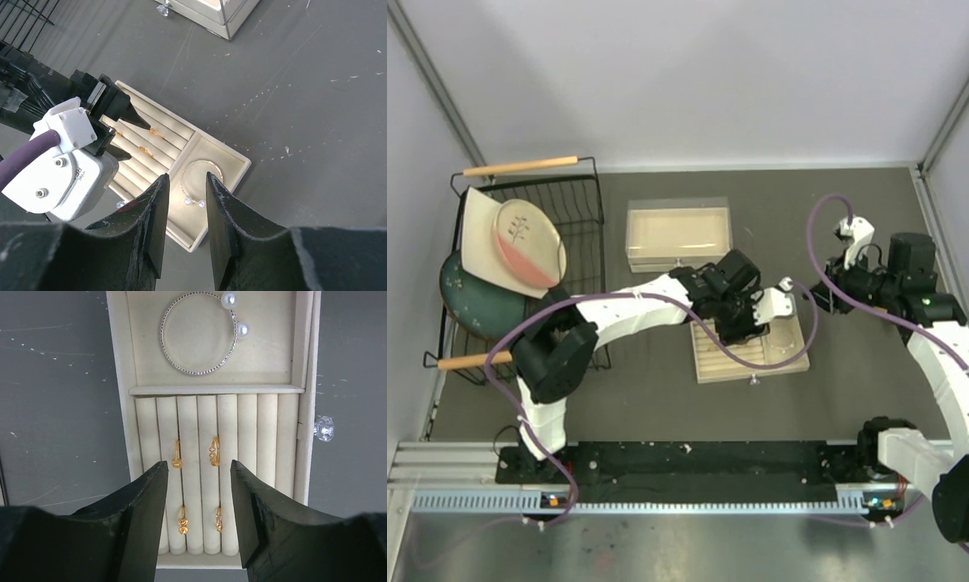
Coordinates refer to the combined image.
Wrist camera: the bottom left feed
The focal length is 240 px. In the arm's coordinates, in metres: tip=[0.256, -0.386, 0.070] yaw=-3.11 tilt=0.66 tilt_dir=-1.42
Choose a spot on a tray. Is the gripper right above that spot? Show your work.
Tray: pixel (266, 436)
Going straight down, the gripper lands at: (203, 450)
Gap right in the picture: about 0.048 m
Gap up in the picture: about 0.011 m
Picture right, in the arm's axes = (cos(yaw), sin(yaw)) = (cos(-3.11), sin(-3.11)) = (-1.000, -0.032)
Picture up, in the arm's axes = (-sin(yaw), cos(yaw)) = (0.032, -1.000)
Move = gap right * picture right + gap up * picture up = 0.048 * (-1.000, -0.032) + 0.011 * (0.032, -1.000) = (-0.048, -0.013) m
Target = tip + move = (0.256, -0.386) + (-0.048, -0.013) = (0.208, -0.399) m
Length of the move = sqrt((-0.048)^2 + (-0.013)^2) = 0.050 m
Lined up (within 0.02 m)? 0.050 >= 0.02, so no
